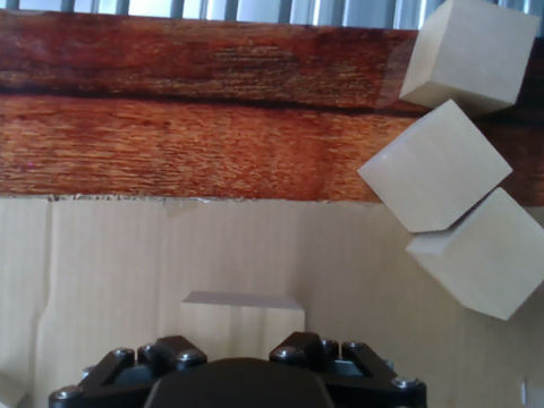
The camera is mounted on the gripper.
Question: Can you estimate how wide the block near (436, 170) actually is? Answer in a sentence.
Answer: It's about 79 mm across.

